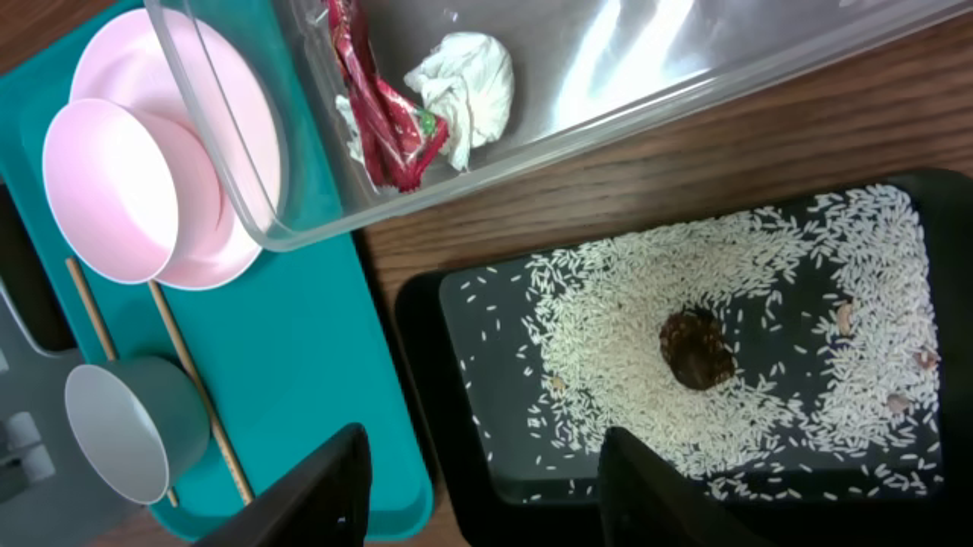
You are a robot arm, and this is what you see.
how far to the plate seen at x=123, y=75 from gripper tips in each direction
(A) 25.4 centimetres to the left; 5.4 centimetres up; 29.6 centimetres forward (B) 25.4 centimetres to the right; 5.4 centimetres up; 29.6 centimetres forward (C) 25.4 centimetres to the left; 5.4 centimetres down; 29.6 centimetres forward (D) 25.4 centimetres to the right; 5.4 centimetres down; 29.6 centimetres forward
A
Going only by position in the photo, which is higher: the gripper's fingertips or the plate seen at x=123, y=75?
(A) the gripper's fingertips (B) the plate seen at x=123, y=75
B
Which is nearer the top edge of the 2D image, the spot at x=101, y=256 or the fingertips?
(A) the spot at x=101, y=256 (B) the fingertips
A
